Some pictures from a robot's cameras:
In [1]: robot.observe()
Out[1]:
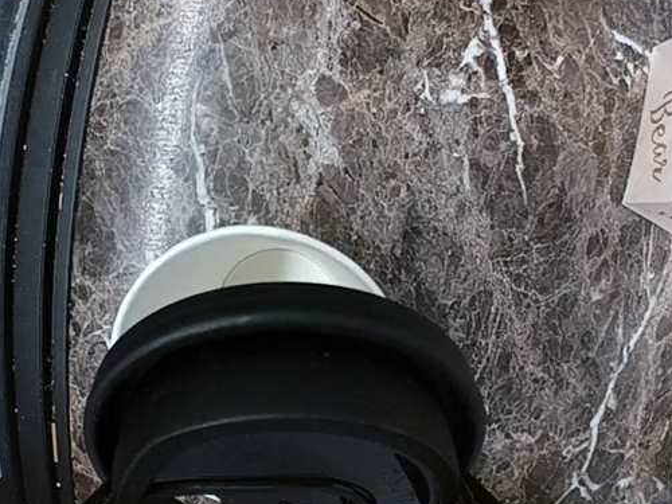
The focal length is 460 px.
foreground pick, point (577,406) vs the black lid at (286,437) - the black lid at (286,437)
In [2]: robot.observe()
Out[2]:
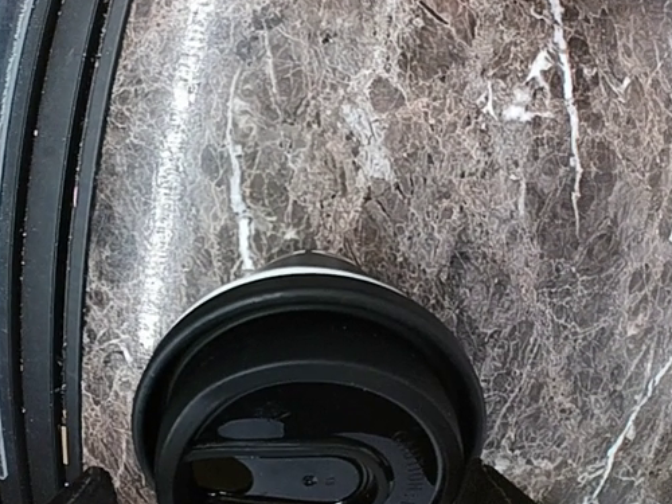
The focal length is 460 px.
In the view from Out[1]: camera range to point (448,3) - 0.226 metres
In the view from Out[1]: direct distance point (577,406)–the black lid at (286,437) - 0.253 metres
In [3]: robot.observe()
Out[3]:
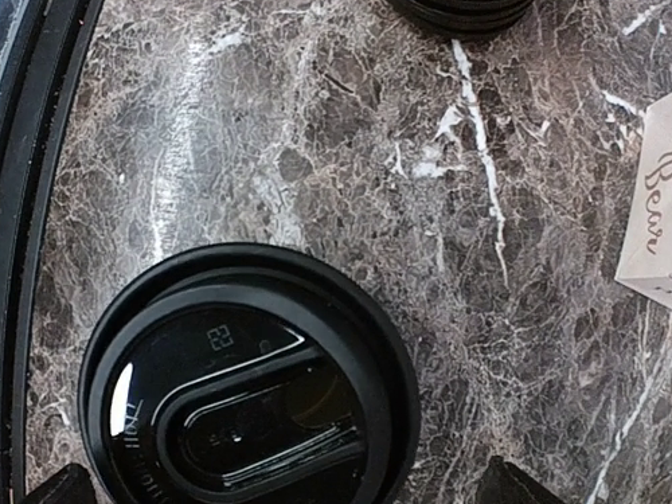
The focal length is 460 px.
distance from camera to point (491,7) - 0.178 metres
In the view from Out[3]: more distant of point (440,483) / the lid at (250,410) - point (440,483)
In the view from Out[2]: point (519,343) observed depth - 0.227 metres
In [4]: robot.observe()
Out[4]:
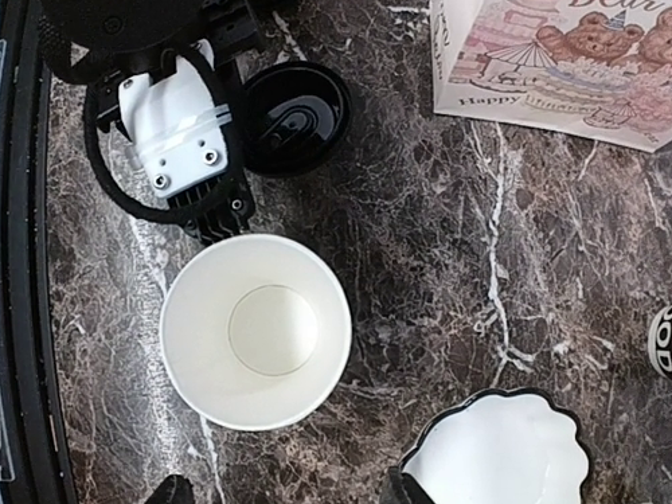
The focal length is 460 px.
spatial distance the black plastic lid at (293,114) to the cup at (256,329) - 0.150 metres
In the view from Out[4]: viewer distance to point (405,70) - 0.341 metres
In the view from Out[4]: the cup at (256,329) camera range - 0.304 metres
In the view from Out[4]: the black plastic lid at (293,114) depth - 0.310 metres
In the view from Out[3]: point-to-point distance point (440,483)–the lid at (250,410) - 0.162 metres
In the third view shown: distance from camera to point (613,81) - 0.233 metres
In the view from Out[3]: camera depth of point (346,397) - 0.096 metres
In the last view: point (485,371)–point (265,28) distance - 0.312 metres
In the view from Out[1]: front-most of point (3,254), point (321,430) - point (321,430)
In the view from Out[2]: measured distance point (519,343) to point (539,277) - 0.036 metres
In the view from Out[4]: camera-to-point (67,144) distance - 0.321 metres
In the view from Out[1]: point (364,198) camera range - 0.232 metres
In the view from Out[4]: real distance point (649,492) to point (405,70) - 0.408 metres
